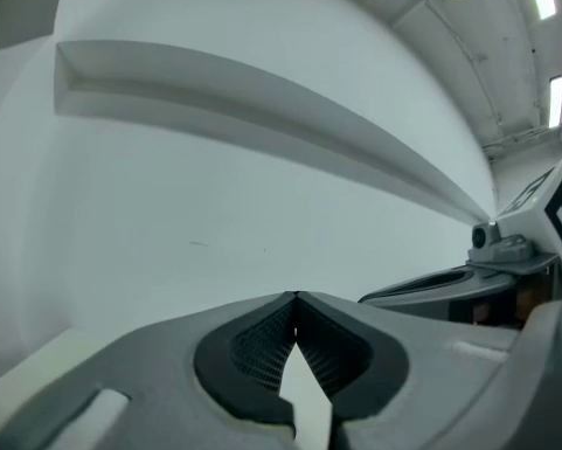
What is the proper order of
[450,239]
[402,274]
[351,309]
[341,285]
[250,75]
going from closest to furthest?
1. [351,309]
2. [250,75]
3. [341,285]
4. [402,274]
5. [450,239]

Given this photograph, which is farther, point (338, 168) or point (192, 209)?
point (338, 168)

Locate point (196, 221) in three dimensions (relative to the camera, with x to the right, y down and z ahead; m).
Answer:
(-0.218, -0.007, 0.441)

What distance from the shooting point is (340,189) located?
611mm

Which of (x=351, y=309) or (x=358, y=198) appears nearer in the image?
(x=351, y=309)

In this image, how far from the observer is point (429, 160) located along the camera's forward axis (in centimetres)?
63.3

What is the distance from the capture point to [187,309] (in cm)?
41.5

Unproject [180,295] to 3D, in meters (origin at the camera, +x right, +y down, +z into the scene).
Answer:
(-0.255, 0.179, 0.413)

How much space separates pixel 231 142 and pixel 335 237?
45.6cm

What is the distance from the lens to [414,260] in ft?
2.492

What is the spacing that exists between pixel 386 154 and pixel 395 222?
0.319m

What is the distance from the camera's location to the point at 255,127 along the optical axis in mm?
508

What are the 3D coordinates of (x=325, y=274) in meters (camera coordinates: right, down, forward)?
(0.144, 0.164, 0.563)

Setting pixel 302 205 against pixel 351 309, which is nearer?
pixel 351 309

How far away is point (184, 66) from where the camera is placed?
13.25 inches

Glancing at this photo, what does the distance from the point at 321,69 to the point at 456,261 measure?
1614 mm

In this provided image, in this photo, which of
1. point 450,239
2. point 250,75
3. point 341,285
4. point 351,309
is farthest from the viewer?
point 450,239

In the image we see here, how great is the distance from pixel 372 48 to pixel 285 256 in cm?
114.9

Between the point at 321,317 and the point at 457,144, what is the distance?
1.840 metres

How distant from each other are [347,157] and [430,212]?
732mm

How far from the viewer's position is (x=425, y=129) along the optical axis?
68.0cm

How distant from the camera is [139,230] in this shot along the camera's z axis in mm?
388

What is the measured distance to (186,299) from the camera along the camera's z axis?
41.7 cm
